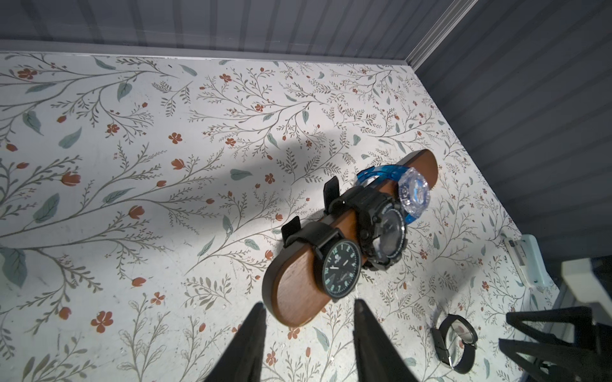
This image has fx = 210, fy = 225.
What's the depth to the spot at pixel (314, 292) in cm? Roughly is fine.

Approximately 15 centimetres.

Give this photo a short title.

Watches on a Floral Surface

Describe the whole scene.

Three watches, two of them dark and one translucent blue, are strapped around a rounded brown holder on a pale surface patterned with leaves and orange-red flowers. Another dark watch lies by itself near the lower right, close to a dark gripper. Grey ridged panels border the surface, and dark gripper fingers reach in from the bottom edge.

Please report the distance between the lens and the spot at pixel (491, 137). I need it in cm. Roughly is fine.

Approximately 62 centimetres.

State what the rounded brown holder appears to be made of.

It appears to be made of smooth, polished wood.

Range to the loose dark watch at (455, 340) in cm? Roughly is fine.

Approximately 36 centimetres.

